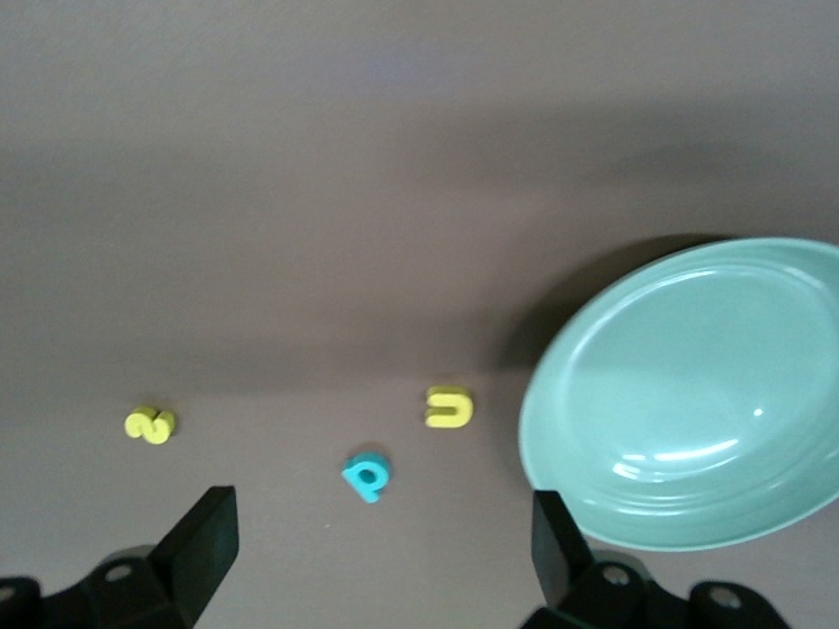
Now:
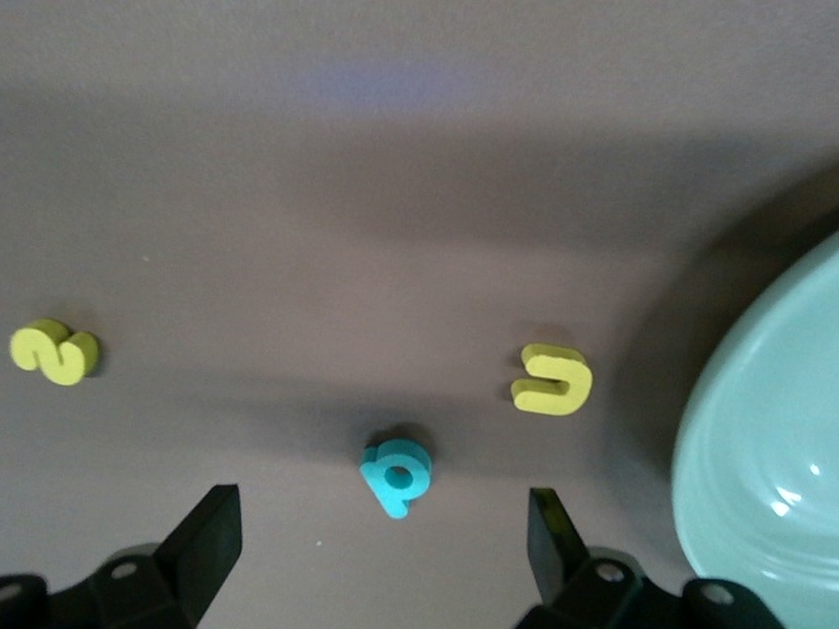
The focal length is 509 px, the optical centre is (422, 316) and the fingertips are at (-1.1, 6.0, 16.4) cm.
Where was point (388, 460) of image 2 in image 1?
[360, 466]
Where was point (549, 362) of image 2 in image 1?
[443, 397]
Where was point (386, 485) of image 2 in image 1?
[361, 482]
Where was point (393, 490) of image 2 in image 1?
[366, 485]
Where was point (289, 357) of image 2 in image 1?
[290, 410]
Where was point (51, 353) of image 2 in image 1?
[149, 425]
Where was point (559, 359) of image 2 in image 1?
[448, 394]
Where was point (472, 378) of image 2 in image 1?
[401, 410]
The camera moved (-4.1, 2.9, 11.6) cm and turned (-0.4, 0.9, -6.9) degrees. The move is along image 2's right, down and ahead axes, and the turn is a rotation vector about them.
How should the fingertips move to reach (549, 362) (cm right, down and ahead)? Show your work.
In image 1: (443, 397)
Lens distortion: small
Without the rotation = (443, 397) rotated by (0.4, -0.9, 6.9) degrees = (425, 395)
Shift in x = 425 − 549 = -124 px
Pixels from centre = 425 − 422 = 3 px
Depth = (focal length × move right − pixels from centre × move ahead) / shift = (509 × (-4.1) − 3 × 11.6) / (-124) = (-2086.9 − 34.8) / (-124) = -2121.7 / (-124) = 17.1 cm
Right of the camera = (x − centre x) × depth / focal length = (549 − 422) × 17.1 / 509 = 4.3 cm
Down from the camera = (y − centre y) × depth / focal length = (362 − 316) × 17.1 / 509 = 1.5 cm
From the fingertips = (right, down, depth) − fingertips = (4.3, 1.5, 17.1) − (-1.1, 6.0, 16.4) = (5.4, -4.5, 0.7) cm
Between the fingers? no
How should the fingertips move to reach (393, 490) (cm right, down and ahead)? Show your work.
In image 1: (366, 485)
Lens distortion: small
Without the rotation = (366, 485) rotated by (0.4, -0.9, 6.9) degrees = (338, 473)
Shift in x = 338 − 393 = -55 px
Pixels from centre = 338 − 422 = -84 px
Depth = (focal length × move right − pixels from centre × move ahead) / shift = (509 × (-4.1) − (-84) × 11.6) / (-55) = (-2086.9 − (-974.4)) / (-55) = -1112.5 / (-55) = 20.2 cm
Right of the camera = (x − centre x) × depth / focal length = (393 − 422) × 20.2 / 509 = -1.2 cm
Down from the camera = (y − centre y) × depth / focal length = (490 − 316) × 20.2 / 509 = 6.9 cm
From the fingertips = (right, down, depth) − fingertips = (-1.2, 6.9, 20.2) − (-1.1, 6.0, 16.4) = (-0.1, 0.9, 3.8) cm
Between the fingers? no
